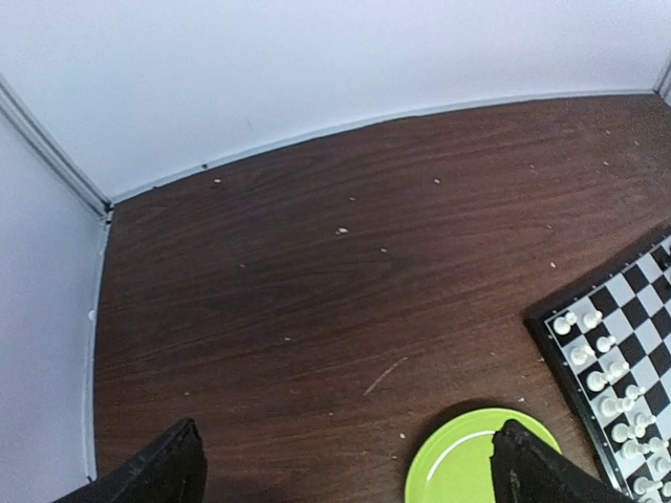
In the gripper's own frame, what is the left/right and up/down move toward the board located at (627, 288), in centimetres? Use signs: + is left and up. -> [-32.0, -7.2]
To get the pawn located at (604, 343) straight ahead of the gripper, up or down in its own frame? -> down
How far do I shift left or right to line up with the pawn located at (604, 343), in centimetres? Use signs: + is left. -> -26.5
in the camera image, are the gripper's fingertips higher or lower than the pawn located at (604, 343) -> lower
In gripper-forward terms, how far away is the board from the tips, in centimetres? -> 21.4
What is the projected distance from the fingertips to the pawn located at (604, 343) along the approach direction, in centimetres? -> 17.0
